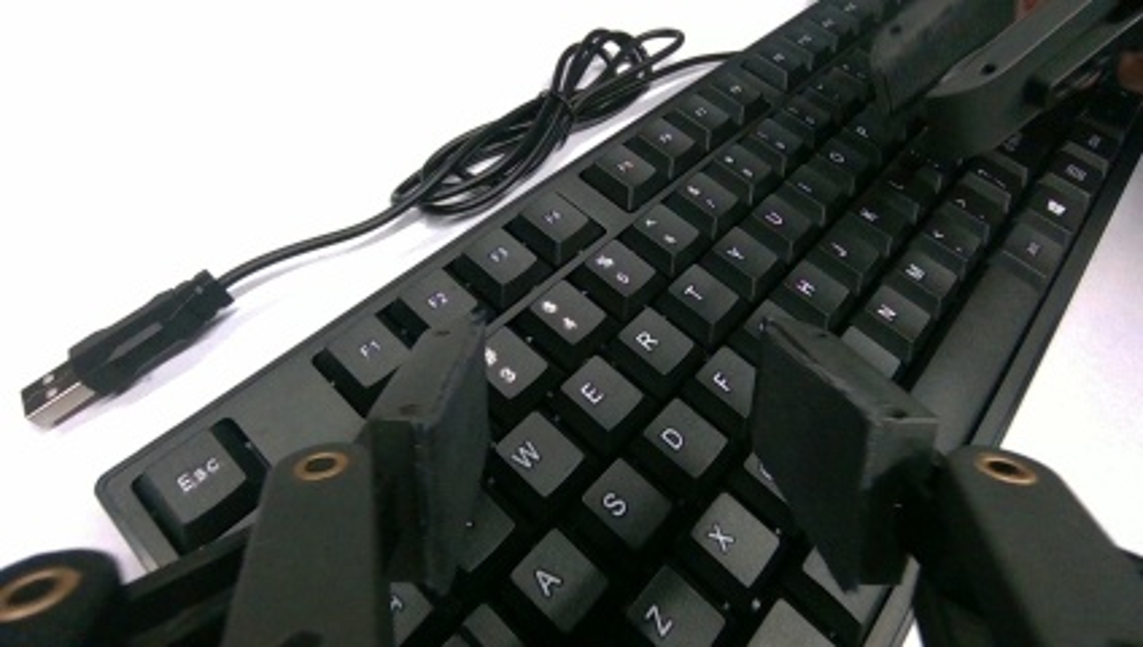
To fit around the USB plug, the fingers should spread thirteen millimetres.
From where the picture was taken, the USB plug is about one hundred thirty-two millimetres away.
